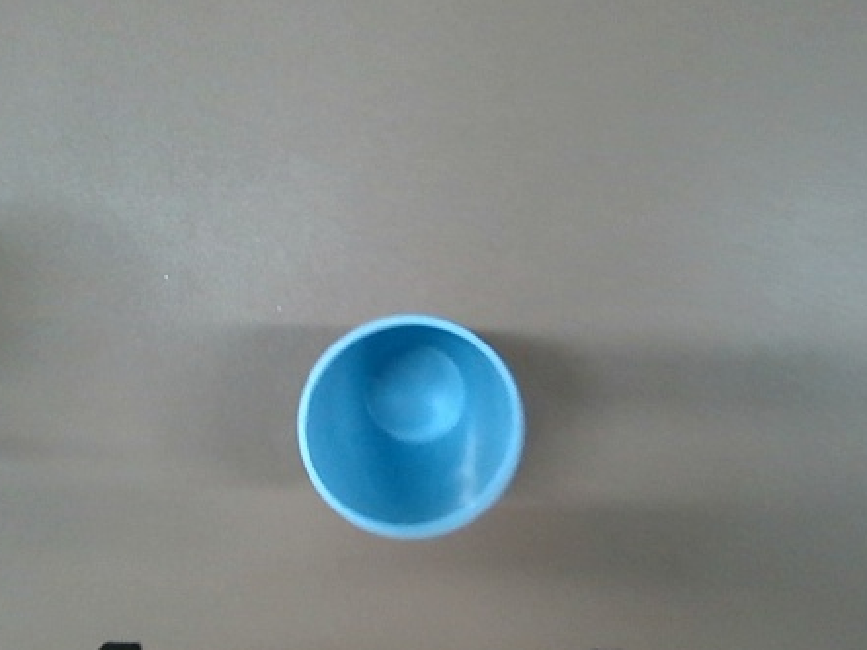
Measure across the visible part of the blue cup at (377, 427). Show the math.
Actual size ≈ 8.1 cm
Edge pixels: (297, 427), (524, 427)
Size in the image = 524 - 297 = 227 px
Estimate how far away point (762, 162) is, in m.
0.353
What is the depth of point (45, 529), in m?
0.382
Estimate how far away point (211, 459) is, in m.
0.376
